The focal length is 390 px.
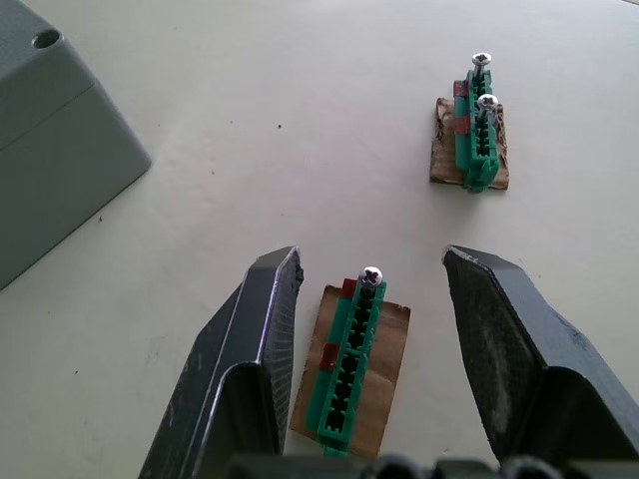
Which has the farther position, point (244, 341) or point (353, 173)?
point (353, 173)

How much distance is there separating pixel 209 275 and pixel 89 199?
5.7 cm

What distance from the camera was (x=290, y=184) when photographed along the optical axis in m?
0.149

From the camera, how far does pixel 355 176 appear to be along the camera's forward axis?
0.148 metres

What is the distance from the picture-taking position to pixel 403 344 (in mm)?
113

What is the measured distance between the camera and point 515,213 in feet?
0.447

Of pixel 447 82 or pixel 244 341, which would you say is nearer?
pixel 244 341

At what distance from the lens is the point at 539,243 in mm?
130

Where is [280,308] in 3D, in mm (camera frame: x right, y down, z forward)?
(-8, 14, 76)

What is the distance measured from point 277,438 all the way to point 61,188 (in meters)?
0.117

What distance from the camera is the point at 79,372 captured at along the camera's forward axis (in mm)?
120

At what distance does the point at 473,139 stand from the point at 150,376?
0.132 metres

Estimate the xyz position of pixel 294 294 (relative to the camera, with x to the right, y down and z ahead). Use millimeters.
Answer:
(-6, 15, 98)

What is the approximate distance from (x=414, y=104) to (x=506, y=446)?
13.4 centimetres

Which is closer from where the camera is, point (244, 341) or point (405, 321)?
point (244, 341)

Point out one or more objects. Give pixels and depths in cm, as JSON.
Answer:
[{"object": "green connector", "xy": [348, 374], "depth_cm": 10.5}]

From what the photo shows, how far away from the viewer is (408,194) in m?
0.143

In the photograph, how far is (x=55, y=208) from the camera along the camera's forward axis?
136 millimetres
